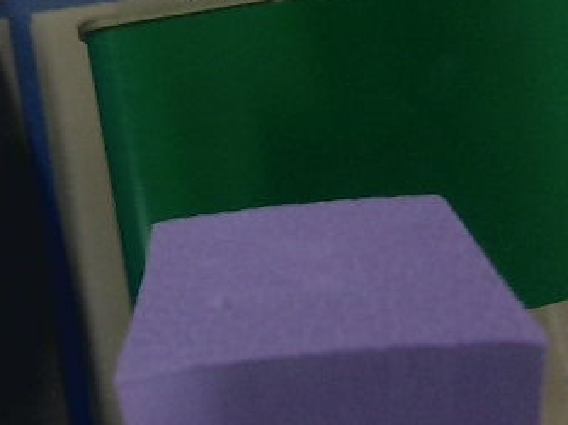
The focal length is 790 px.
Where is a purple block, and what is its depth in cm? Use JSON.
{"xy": [329, 381], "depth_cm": 10.4}
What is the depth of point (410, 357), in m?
0.104
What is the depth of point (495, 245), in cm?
32.8
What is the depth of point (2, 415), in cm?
35.7
